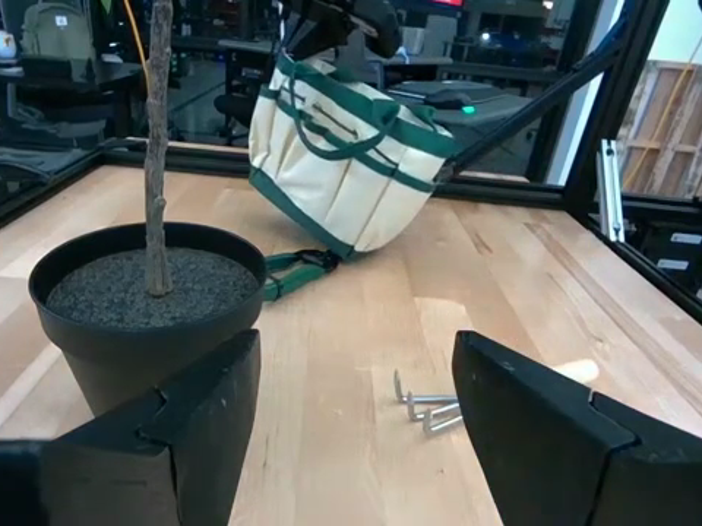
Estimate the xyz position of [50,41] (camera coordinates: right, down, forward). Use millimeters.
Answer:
(-1735, -1282, 2585)

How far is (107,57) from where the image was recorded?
269.4cm

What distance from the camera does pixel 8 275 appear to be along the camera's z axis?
0.402 metres

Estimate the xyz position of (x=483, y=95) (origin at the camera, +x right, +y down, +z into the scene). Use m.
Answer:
(0.361, -0.461, 1.338)

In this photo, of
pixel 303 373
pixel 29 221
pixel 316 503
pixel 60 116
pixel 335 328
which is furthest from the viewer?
pixel 60 116

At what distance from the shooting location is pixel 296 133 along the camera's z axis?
47.4 cm

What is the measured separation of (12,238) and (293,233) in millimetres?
302

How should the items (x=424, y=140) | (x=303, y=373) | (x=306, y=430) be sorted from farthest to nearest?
(x=424, y=140)
(x=303, y=373)
(x=306, y=430)

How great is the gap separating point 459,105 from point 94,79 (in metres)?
1.544

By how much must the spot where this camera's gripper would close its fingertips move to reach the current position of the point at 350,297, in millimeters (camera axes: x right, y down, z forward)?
(-2, 12, 341)

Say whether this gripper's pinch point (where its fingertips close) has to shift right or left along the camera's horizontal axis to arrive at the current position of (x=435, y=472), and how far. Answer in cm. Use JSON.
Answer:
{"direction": "right", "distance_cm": 4.9}

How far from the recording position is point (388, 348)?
387mm

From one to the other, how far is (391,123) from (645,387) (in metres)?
0.301

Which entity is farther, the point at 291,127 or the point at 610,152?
the point at 610,152

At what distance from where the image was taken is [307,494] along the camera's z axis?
10.08 inches

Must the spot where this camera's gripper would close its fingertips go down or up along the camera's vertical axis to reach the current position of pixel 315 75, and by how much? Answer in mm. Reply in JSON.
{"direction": "up", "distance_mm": 201}

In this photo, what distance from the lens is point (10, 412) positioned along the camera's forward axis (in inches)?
10.60

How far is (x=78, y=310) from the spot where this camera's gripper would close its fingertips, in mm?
187

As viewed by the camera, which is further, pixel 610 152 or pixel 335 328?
pixel 610 152

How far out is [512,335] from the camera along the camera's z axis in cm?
42.9

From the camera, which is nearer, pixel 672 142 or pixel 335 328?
pixel 335 328

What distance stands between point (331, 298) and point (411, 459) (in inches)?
7.28

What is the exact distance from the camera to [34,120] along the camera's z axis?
99.28 inches

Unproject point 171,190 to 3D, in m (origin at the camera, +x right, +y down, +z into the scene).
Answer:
(-0.251, -0.101, 0.643)

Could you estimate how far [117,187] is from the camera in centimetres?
63.1

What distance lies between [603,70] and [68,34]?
9.915 ft

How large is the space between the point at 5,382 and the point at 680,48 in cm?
395.6
